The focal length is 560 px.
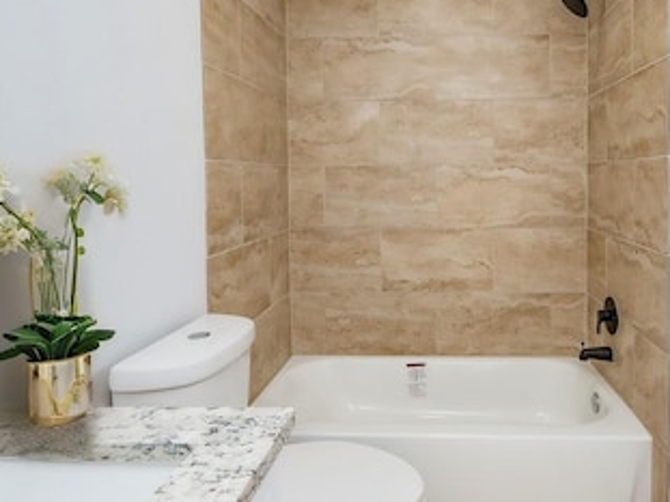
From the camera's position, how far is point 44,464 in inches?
37.3

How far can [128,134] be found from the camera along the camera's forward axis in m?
1.49

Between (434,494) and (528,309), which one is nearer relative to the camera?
(434,494)

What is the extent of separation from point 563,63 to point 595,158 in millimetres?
498

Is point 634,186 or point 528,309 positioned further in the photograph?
point 528,309

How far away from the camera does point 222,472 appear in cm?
86

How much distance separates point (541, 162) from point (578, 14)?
710mm

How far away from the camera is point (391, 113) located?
268 cm

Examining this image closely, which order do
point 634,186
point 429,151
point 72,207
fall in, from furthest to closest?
1. point 429,151
2. point 634,186
3. point 72,207

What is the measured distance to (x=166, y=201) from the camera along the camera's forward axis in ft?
5.54

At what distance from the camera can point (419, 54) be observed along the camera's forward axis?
8.55 ft

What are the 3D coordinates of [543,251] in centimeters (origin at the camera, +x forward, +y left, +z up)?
(262, -104, 0)

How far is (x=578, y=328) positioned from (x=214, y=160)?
1869 millimetres

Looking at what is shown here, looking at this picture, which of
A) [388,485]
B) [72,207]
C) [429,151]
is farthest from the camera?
[429,151]

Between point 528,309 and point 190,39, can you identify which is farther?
point 528,309

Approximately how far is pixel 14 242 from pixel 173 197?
2.41ft

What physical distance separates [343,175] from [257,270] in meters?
0.69

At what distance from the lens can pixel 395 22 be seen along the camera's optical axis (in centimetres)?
260

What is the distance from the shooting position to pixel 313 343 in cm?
292

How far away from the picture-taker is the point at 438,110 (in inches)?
103

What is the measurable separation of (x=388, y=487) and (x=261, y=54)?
1.75 m

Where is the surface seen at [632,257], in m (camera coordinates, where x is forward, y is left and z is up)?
(1.97, -1.13, -0.02)

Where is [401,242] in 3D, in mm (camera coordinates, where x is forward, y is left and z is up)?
(2772, -354, 54)
